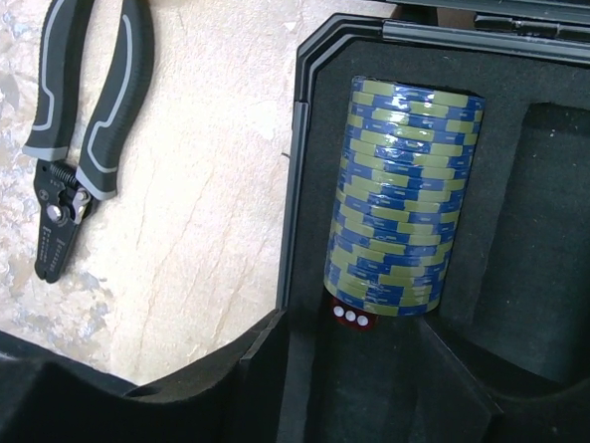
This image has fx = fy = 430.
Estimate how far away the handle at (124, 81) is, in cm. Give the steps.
True size ≈ 10.1 cm
Edges: (93, 196), (147, 1)
Size in the image = √((147 − 93)² + (196 − 1)²) = 202 px
Depth = focal length × true size / size in the image = 430 × 10.1 / 202 = 21.5 cm
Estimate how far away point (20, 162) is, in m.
0.247
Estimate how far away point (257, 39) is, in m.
0.190
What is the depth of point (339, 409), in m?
0.190
